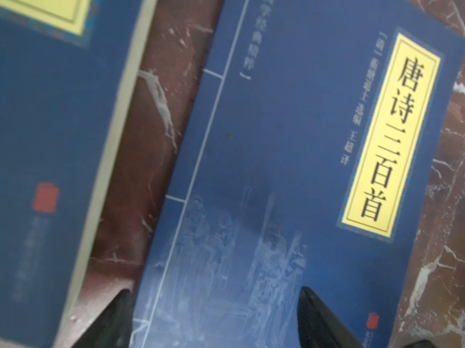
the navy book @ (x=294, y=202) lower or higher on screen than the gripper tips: Higher
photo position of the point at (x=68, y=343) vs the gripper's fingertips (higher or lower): Lower
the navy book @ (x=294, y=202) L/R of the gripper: Right
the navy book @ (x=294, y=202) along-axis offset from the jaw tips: 3 cm
